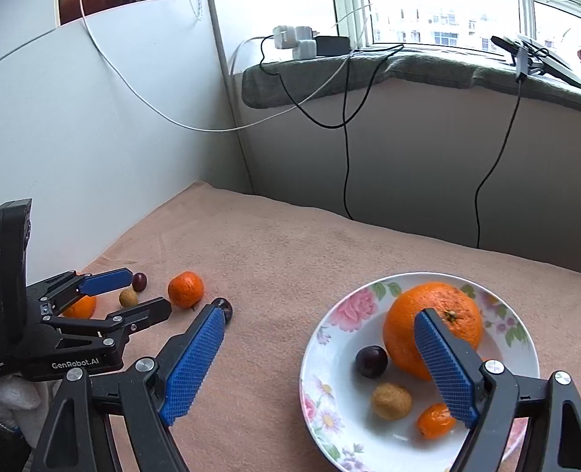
Which has more distance from the camera: pixel [430, 362] or pixel [337, 183]? Pixel [337, 183]
Of pixel [372, 367] and pixel [294, 150], which has the smaller depth? Pixel [372, 367]
If you measured from the camera, would pixel [319, 97] or pixel [334, 443] be closer? Pixel [334, 443]
What's the distance between pixel [334, 443] and pixel [372, 367]? About 2.5in
What's the camera's distance to pixel [494, 340]? About 6.1in
Straight-line distance, pixel [294, 150] to pixel [494, 340]? About 17.5in
